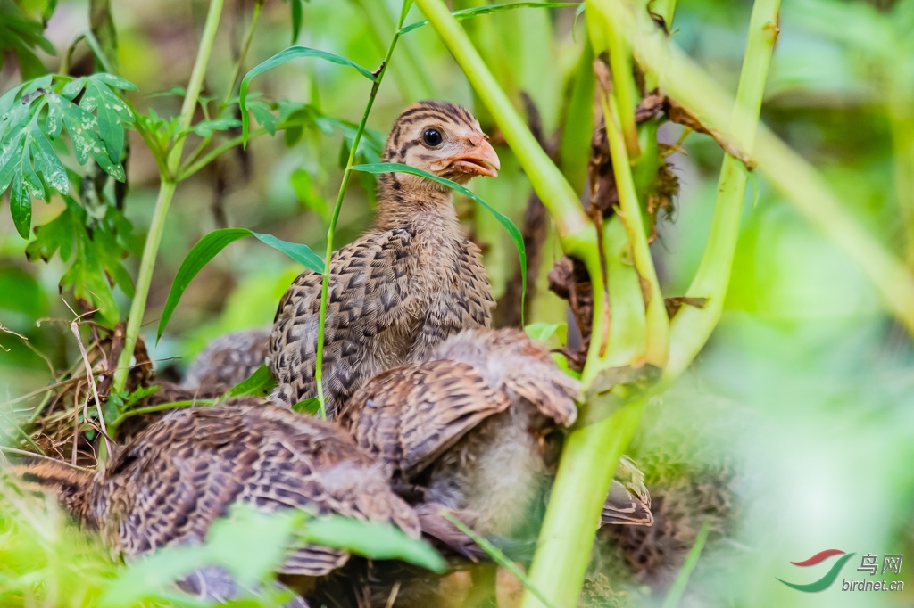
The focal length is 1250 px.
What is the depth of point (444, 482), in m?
0.406
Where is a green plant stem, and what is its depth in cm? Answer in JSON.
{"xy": [637, 240], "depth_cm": 38.8}
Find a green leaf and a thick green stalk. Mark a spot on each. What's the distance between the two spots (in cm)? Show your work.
Green leaf: at (468, 193), depth ≈ 42.3 cm
Thick green stalk: at (577, 505), depth ≈ 37.4 cm
Gap across the image ≈ 10.3 cm
Depth gap = 42.3 − 37.4 = 4.9 cm
Total distance = √(gap across the image² + depth gap²) = √(10.3² + 4.9²) = 11.4 cm
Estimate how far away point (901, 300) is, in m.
0.417
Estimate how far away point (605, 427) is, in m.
0.382
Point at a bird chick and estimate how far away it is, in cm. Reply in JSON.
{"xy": [223, 479], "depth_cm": 39.4}
